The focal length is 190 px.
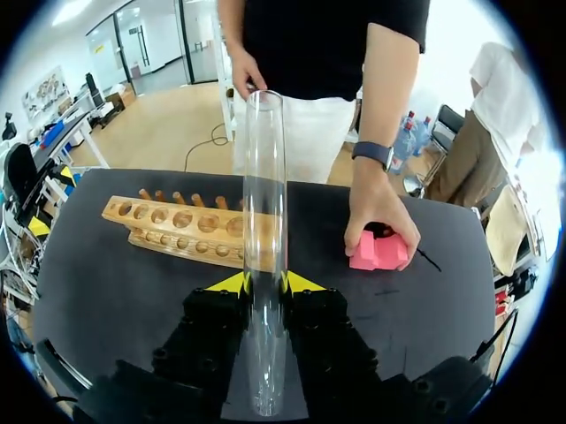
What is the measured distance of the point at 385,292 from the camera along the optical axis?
0.207 meters

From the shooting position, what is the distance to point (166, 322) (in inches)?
7.08

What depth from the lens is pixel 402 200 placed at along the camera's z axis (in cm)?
29.9

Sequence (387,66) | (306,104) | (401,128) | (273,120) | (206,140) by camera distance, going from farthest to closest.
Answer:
1. (206,140)
2. (401,128)
3. (306,104)
4. (387,66)
5. (273,120)

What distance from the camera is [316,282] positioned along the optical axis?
22.2 centimetres

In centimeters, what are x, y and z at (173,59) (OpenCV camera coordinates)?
(-226.1, -338.3, 285.6)

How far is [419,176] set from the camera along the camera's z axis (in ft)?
4.596

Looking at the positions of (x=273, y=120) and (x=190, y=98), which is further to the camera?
(x=190, y=98)

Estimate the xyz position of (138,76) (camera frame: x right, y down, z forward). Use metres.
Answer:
(-3.038, -2.958, 2.637)

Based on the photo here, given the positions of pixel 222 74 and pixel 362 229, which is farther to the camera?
pixel 222 74

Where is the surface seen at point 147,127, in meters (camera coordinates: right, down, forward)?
(-1.595, -1.005, 1.852)

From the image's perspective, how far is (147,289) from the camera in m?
0.202

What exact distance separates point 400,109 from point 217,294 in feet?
0.899

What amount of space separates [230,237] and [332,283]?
14.8 cm

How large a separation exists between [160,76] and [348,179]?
4335 mm

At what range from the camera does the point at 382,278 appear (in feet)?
0.721

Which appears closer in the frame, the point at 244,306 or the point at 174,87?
the point at 244,306

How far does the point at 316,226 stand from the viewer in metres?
0.269

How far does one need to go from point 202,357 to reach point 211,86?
10.926 feet

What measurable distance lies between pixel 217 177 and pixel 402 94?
1.057 ft

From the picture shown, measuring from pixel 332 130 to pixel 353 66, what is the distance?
0.575ft

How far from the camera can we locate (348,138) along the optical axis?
4.691 feet

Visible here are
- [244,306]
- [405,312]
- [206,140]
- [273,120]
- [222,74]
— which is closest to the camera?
[244,306]
